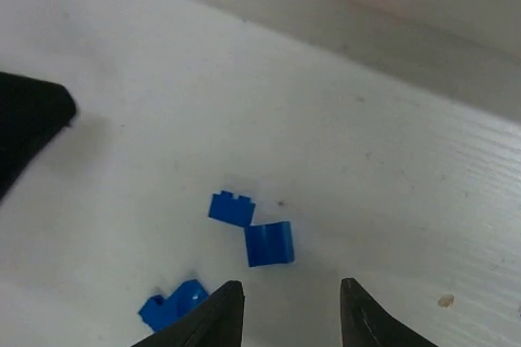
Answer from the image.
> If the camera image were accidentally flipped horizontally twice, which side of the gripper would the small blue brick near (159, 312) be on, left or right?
Left
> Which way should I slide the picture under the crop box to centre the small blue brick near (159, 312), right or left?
Right
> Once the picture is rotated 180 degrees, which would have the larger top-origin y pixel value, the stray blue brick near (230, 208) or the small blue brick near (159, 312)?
The stray blue brick
